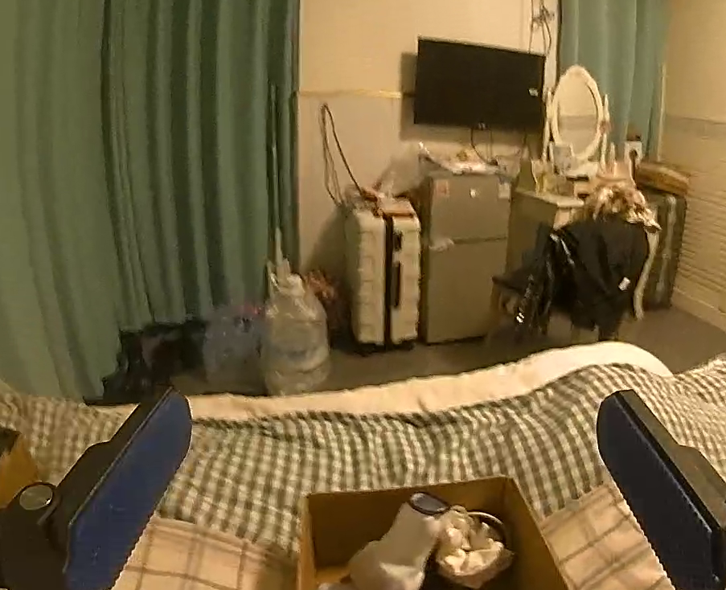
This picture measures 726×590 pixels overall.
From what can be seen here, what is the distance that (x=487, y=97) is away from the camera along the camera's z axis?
7.575ft

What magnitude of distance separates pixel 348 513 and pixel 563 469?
0.266 metres

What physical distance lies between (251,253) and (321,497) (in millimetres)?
2064

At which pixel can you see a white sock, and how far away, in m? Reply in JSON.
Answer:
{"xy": [400, 554], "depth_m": 0.402}

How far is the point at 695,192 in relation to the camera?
2392mm

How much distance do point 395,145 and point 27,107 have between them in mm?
1683

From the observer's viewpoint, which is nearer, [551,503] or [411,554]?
[411,554]

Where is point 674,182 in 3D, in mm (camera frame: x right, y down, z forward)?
(1775, -614, 2363)

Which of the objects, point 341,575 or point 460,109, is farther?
point 460,109

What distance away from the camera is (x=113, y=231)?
214.9 centimetres

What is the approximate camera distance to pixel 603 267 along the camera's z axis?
148.8 centimetres

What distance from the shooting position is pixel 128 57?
1.933 m

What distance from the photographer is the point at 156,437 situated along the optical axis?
0.315ft

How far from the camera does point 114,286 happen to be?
218.2cm

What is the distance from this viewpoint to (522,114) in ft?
7.828

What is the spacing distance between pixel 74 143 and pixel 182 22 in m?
0.819

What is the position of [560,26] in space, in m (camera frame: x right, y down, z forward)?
(1.094, -1.479, 2.300)

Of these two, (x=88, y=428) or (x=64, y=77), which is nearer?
(x=88, y=428)
